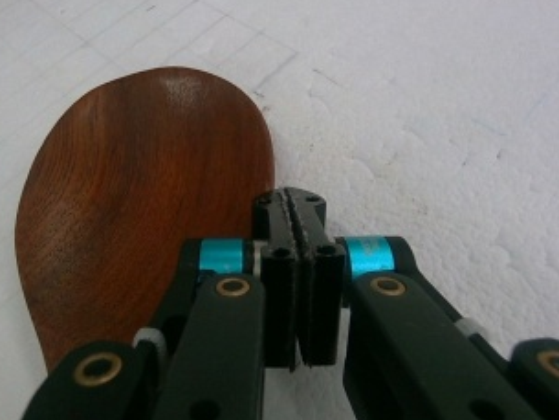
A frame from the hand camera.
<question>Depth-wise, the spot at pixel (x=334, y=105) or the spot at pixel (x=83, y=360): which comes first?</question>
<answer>That would be the spot at pixel (x=83, y=360).</answer>
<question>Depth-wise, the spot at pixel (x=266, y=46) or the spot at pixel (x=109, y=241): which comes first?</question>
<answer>That would be the spot at pixel (x=109, y=241).</answer>
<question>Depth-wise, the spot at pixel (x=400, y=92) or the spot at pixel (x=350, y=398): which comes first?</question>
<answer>That would be the spot at pixel (x=350, y=398).</answer>
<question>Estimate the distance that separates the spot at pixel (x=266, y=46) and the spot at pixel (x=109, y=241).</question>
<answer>About 9.8 cm, straight-line.</answer>
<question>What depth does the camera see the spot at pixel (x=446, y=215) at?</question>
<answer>Approximately 11.3 cm.</answer>
